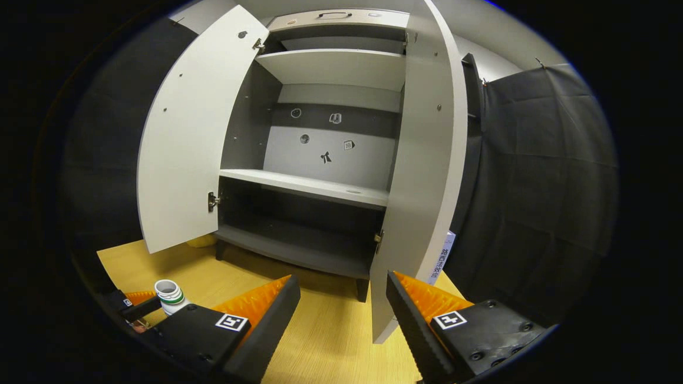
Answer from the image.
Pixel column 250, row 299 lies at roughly 9.3 cm from the camera.
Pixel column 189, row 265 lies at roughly 45.1 cm from the camera.
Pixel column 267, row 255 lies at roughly 49.9 cm from the camera.
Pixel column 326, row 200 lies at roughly 73.2 cm from the camera.
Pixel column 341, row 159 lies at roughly 68.5 cm from the camera.
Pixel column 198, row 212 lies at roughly 40.3 cm from the camera.
